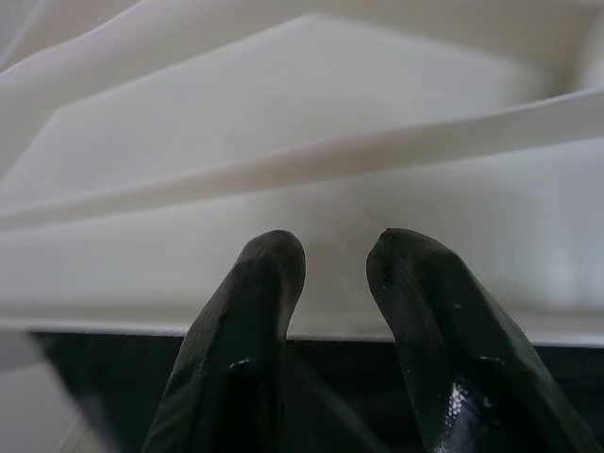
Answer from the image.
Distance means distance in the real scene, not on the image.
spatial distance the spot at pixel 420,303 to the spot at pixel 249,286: 31 mm
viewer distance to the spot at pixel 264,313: 65 mm
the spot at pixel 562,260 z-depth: 101 mm
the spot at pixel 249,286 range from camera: 70 mm
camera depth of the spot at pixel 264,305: 67 mm
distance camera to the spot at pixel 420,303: 67 mm
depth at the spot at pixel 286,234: 92 mm
